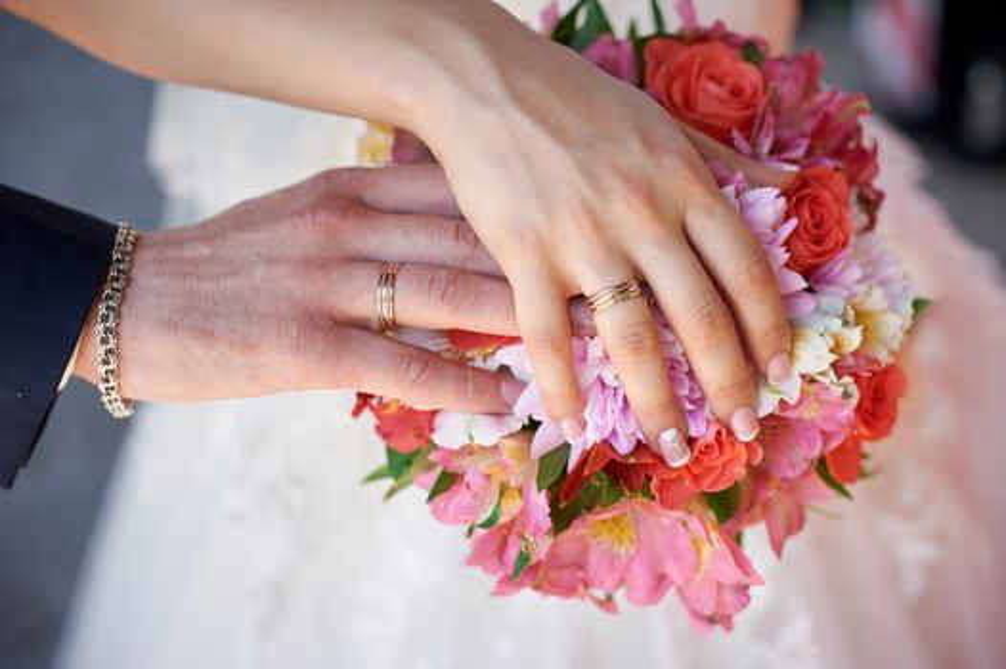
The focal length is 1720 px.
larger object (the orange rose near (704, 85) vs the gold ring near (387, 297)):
orange rose
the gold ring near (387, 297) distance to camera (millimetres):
602
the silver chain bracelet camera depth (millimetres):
608
